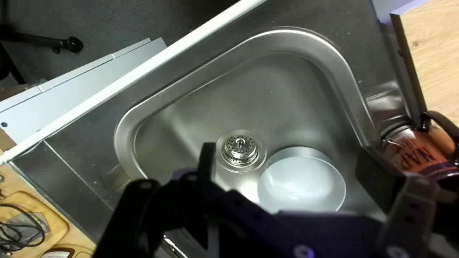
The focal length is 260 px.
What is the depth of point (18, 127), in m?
0.503
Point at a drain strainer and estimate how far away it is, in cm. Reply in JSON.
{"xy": [240, 147], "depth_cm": 58.1}
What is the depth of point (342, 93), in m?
0.352
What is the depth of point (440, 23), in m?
0.297
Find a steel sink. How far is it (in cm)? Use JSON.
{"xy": [251, 93], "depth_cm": 51.6}
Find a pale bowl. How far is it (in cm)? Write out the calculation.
Location: (301, 182)
Opposite edges: (258, 179), (344, 179)
Apparent size = 344 − 258 = 86 px
Actual size ≈ 17.5 cm
Depth = focal length × actual size ÷ apparent size = 260 × 17.5 ÷ 86 = 52.9 cm
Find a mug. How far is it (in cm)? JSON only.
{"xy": [417, 149], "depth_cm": 31.2}
